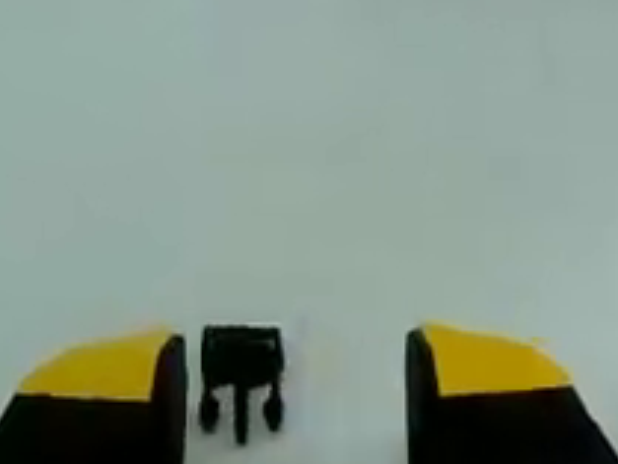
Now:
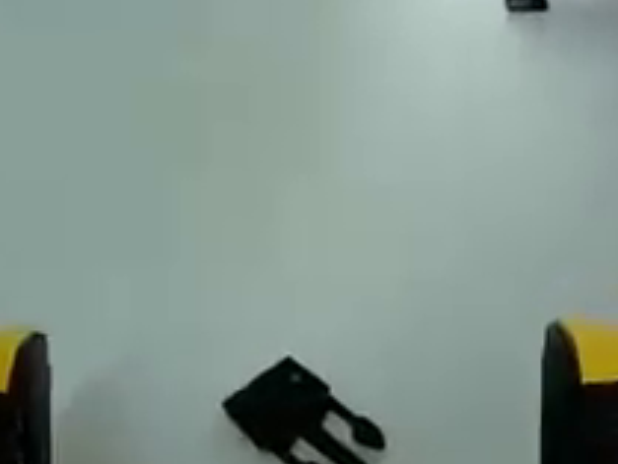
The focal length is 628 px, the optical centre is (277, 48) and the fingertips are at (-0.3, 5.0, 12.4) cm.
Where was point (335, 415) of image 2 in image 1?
[268, 387]
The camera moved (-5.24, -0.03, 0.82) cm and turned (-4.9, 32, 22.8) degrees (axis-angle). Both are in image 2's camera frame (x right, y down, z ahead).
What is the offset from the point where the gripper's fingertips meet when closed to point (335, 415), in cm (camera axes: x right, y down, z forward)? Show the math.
In image 1: (268, 387)
Lens distortion: noticeable, but triangulation still works here
Without the rotation = (268, 387) rotated by (4.9, -32, -22.8) degrees = (39, 402)
Shift in x = 39 - 335 = -296 px
Pixels from centre = 39 - 277 = -238 px
Depth = (focal length * move right - pixels from centre * move ahead) / shift = (628 * (-5.24) - (-238) * 0.82) / (-296) = (-3290.72 - (-195.16)) / (-296) = -3095.56 / (-296) = 10.5 cm
Right of the camera ≈ 1.1 cm
Down from the camera ≈ 7.0 cm
From the fingertips = (right, down, depth) - fingertips = (1.1, 7.0, 10.5) - (-0.3, 5.0, 12.4) = (1.4, 2.0, -1.9) cm
Between the fingers? no
